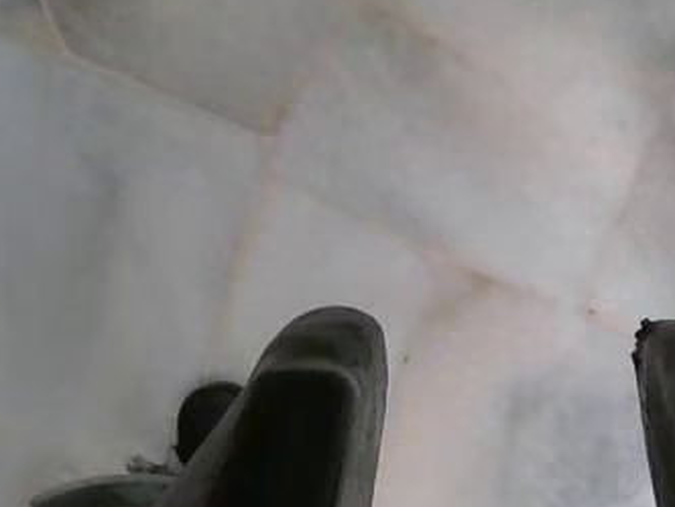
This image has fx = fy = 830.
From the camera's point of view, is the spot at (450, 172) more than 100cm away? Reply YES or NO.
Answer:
NO
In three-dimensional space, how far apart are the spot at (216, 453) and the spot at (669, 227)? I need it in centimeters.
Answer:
around 65.2cm
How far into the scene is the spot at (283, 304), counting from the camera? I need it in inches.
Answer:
around 26.0in
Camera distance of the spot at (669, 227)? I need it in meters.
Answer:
around 0.654m
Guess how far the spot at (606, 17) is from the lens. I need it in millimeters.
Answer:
around 659mm
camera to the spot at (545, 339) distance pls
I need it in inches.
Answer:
around 25.7in
